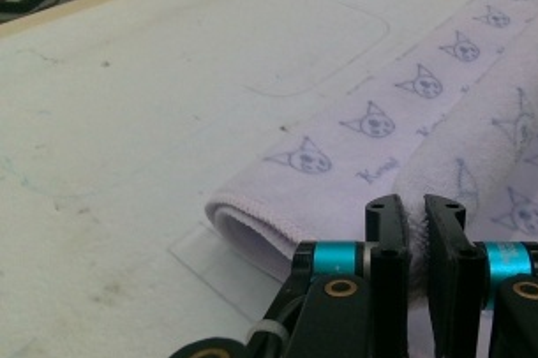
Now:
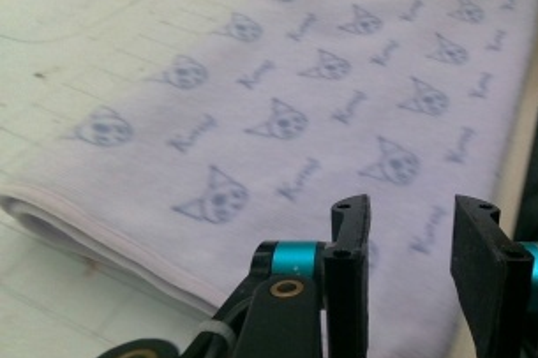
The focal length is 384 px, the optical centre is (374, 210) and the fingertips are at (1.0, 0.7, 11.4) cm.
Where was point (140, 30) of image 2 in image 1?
[354, 87]
